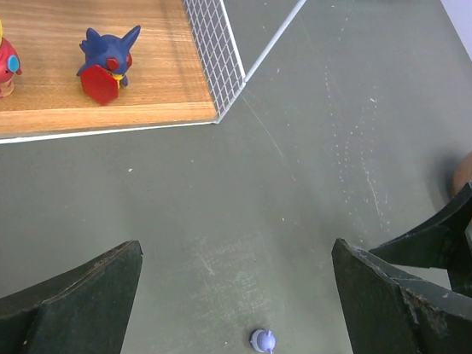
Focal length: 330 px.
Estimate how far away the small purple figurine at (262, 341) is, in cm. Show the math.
Physical size ≈ 1.9 cm
Edge pixels: (260, 351), (265, 329)
Size in pixels = √((265 − 260)² + (351 − 329)²) = 23 px
Distance = focal length × physical size ÷ size in pixels = 330 × 1.9 ÷ 23 = 27.3 cm
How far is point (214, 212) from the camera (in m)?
0.339
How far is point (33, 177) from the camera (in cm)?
28.0
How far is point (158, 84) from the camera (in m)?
0.338
